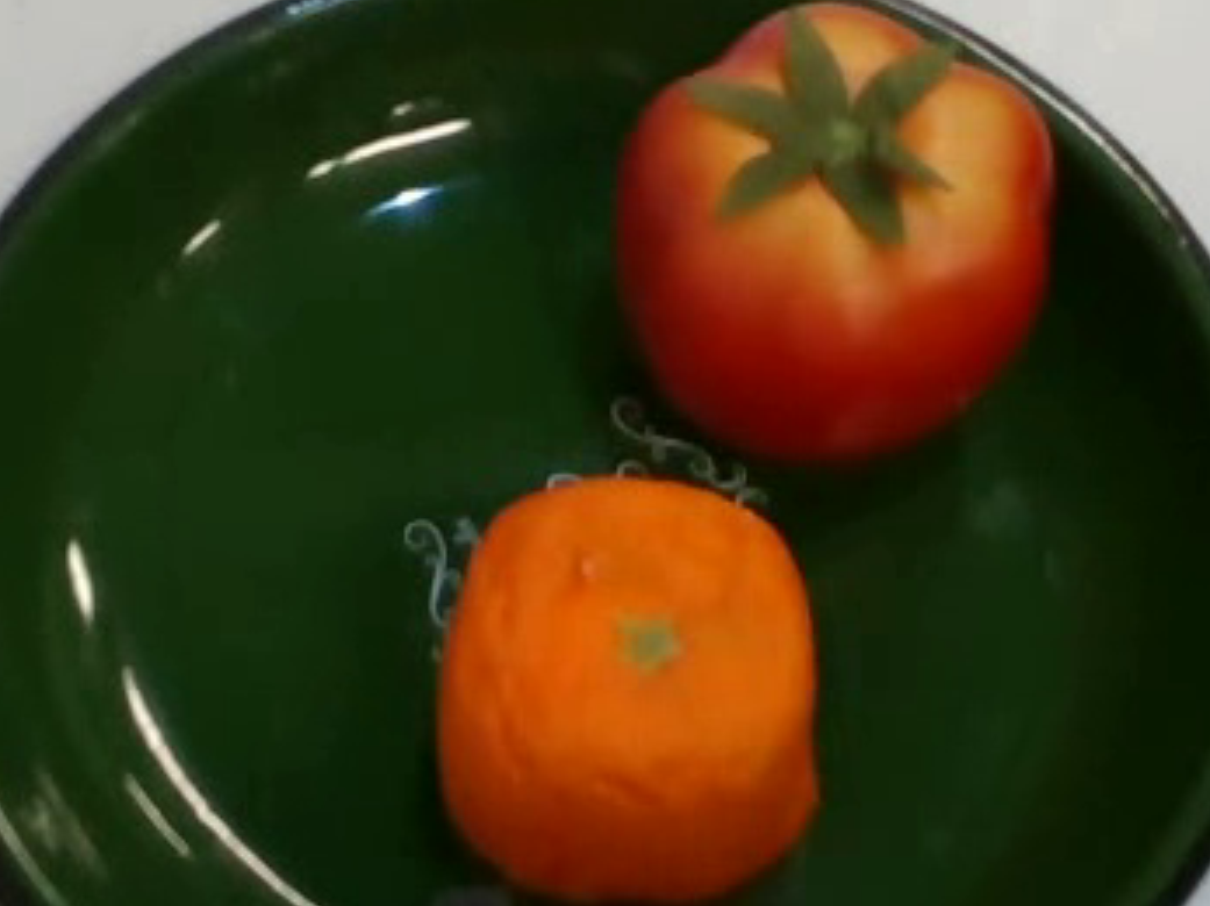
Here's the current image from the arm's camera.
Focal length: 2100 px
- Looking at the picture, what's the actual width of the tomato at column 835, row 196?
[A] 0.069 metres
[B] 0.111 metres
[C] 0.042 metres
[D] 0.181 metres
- [A]
